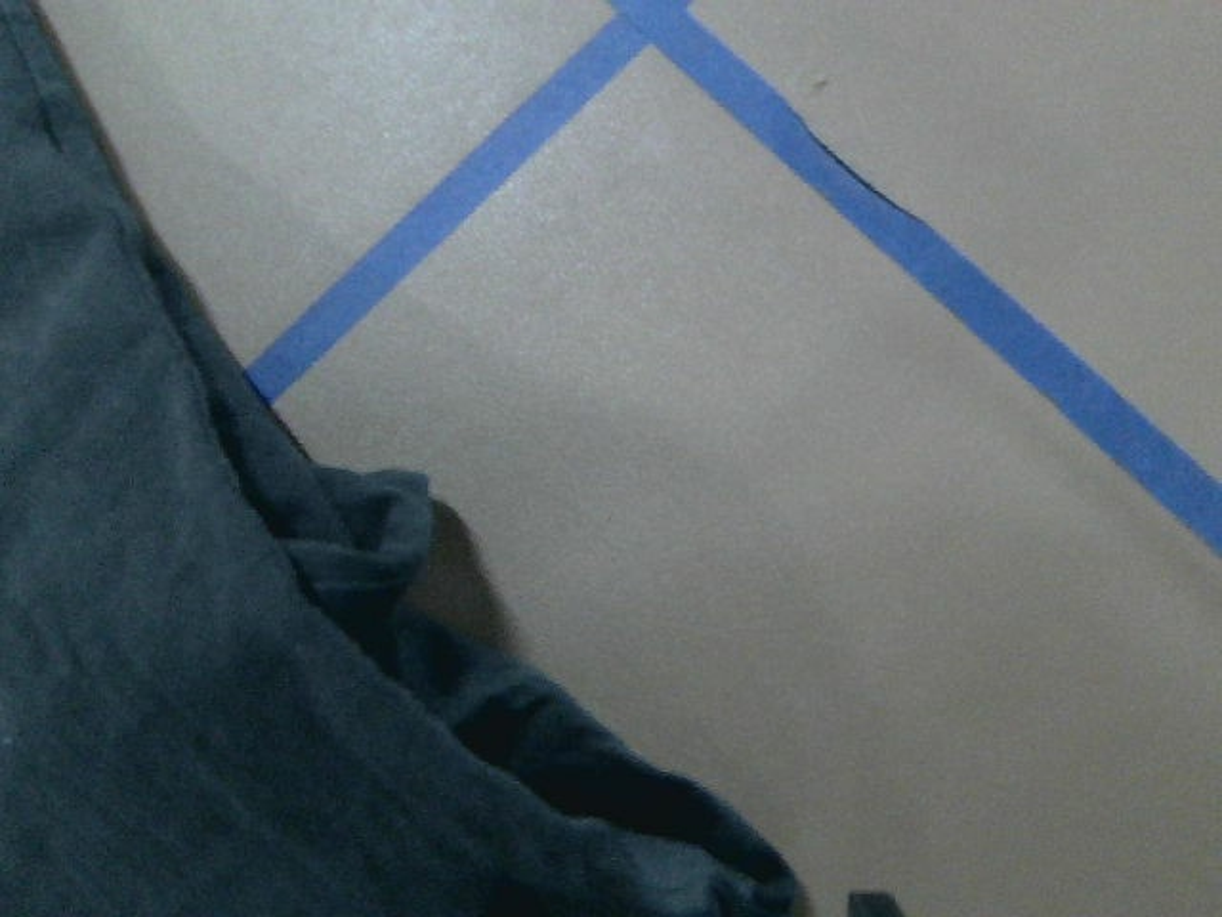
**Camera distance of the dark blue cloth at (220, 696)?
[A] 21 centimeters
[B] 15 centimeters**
B

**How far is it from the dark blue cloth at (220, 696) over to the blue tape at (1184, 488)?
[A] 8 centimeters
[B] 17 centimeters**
B

